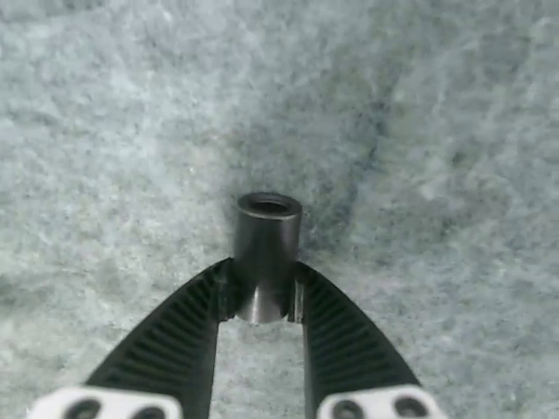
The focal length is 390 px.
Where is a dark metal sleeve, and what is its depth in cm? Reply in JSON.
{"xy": [268, 223], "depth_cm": 10.3}
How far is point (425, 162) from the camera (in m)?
0.113
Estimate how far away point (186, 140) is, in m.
0.115
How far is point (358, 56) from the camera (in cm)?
10.5
